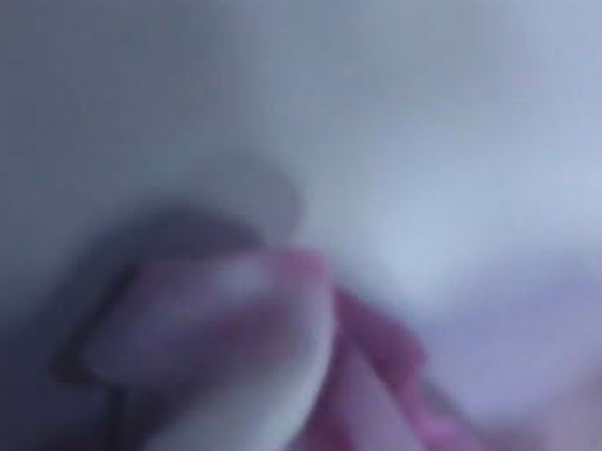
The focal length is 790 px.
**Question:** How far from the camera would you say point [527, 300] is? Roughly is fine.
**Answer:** 125 millimeters

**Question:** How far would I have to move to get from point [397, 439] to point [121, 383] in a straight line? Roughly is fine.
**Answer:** 39 millimeters

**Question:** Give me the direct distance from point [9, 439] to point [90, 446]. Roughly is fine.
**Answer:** 11 millimeters

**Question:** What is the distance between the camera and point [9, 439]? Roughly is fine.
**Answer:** 106 millimeters

